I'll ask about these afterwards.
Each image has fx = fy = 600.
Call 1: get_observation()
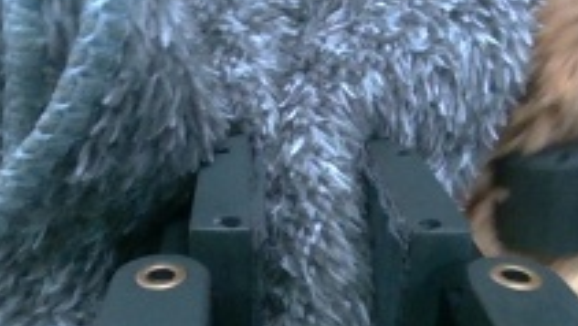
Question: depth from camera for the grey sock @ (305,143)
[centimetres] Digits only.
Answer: 10.0

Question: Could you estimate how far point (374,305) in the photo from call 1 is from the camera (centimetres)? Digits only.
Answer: 8.9

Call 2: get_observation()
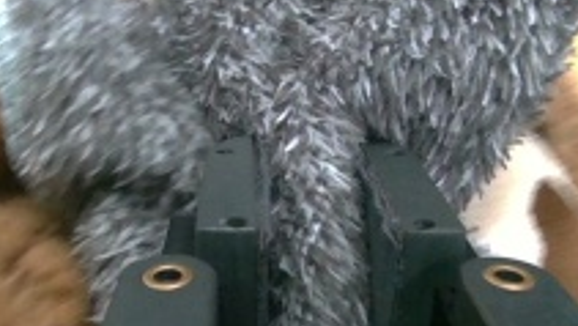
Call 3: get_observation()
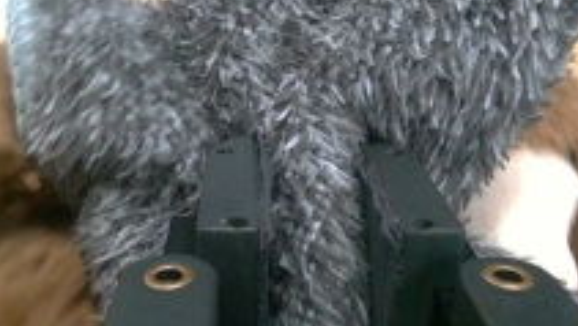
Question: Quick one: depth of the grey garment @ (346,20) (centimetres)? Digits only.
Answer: 11.4

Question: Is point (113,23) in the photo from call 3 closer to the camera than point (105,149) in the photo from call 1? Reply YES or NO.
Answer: NO.

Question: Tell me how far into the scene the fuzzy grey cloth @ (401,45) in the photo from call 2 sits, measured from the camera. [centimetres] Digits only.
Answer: 10.6

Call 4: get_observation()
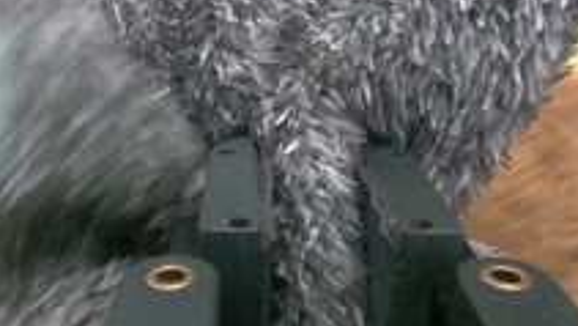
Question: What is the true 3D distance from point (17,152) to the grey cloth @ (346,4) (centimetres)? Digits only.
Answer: 6.3

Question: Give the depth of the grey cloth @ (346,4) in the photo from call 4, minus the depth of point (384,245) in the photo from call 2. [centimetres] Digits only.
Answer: 2.3

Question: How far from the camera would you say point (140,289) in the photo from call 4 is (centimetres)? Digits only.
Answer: 7.0

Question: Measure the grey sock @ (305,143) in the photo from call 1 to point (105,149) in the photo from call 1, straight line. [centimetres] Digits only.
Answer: 3.3

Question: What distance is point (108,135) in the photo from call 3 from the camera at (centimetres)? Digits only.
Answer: 10.3

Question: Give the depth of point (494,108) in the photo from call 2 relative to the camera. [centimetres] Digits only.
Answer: 10.7

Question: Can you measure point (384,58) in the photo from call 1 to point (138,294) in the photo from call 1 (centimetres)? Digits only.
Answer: 6.0

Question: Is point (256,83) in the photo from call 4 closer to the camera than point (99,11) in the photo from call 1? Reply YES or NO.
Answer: NO.

